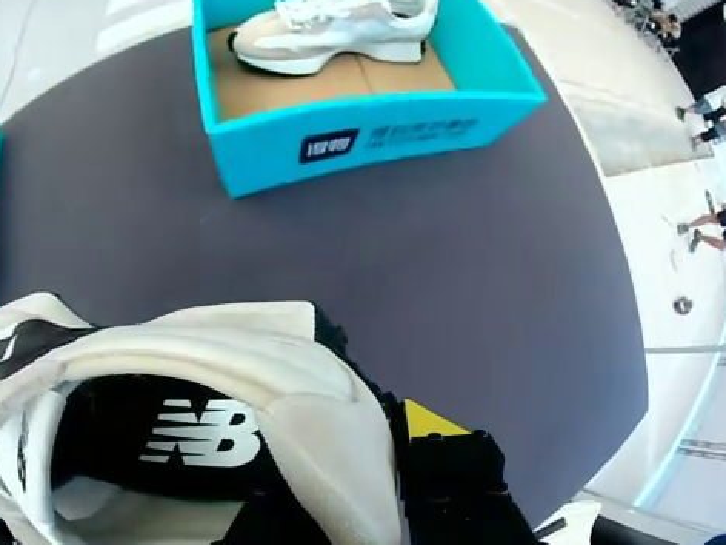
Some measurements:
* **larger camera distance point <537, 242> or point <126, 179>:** point <537, 242>
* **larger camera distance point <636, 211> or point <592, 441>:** point <636, 211>
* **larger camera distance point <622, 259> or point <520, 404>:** point <622, 259>
